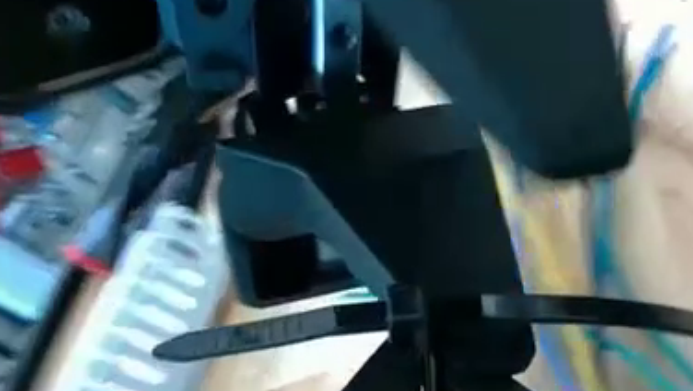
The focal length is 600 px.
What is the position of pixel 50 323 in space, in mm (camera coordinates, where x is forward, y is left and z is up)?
(526, 261, -114)

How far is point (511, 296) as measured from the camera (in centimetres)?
10.4

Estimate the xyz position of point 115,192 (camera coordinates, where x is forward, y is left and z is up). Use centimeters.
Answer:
(54.0, 20.5, 0.2)

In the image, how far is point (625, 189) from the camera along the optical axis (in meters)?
0.208

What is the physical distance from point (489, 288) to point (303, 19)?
0.241ft

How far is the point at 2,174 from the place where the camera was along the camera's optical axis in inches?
143.14

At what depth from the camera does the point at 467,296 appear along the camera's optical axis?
105 mm

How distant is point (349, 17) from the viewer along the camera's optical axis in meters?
0.136

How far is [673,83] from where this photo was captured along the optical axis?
22.3cm

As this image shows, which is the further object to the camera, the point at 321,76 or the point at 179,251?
the point at 179,251

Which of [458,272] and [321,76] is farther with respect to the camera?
[321,76]

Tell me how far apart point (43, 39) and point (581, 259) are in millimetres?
171

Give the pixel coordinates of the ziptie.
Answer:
(605, 312)

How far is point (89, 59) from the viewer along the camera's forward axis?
0.458ft

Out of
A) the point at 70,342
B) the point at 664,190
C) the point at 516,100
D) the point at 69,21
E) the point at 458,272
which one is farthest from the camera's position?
the point at 70,342

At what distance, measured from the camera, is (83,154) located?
376.4cm

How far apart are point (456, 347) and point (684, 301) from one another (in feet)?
0.368

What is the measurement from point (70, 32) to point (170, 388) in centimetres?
21.6
